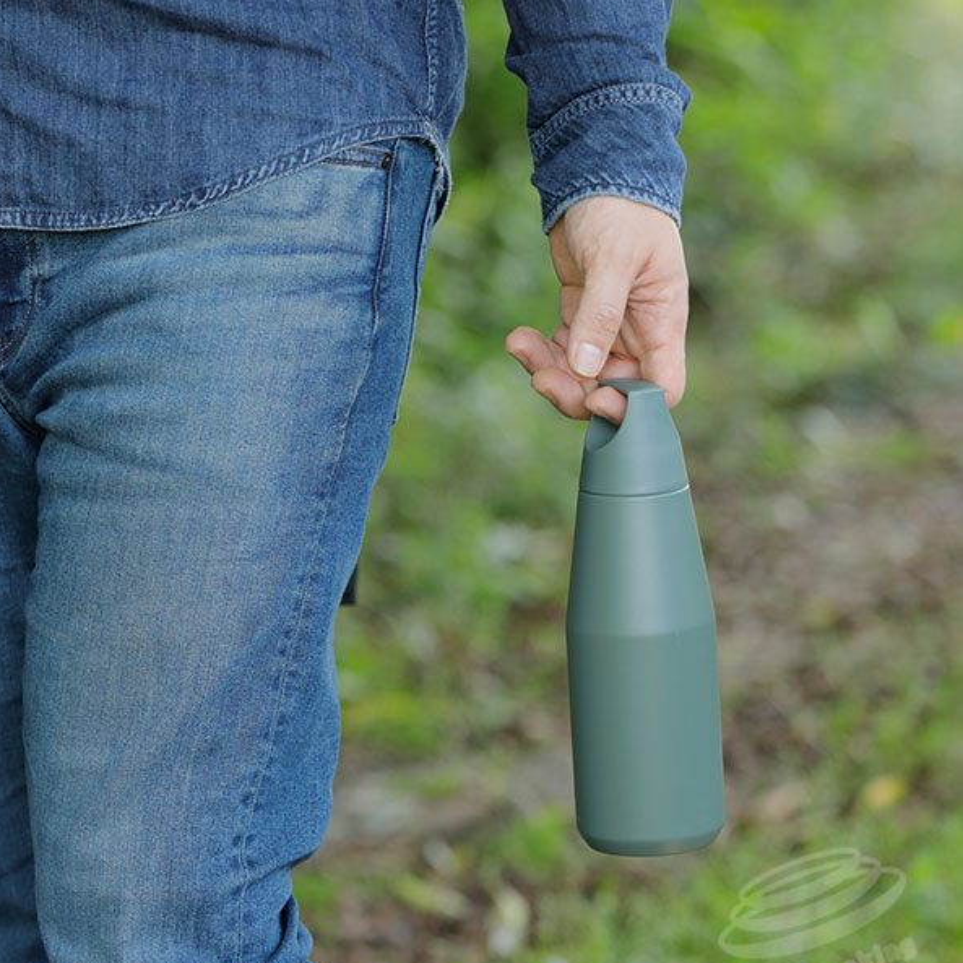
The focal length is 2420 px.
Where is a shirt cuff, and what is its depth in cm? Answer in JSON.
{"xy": [613, 150], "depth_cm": 135.5}
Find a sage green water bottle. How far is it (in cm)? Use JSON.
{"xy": [642, 642], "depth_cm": 134.7}
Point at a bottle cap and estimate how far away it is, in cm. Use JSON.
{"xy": [634, 445], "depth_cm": 135.3}
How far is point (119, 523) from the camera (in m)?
1.283
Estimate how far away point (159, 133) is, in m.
1.285
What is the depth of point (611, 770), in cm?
136.8
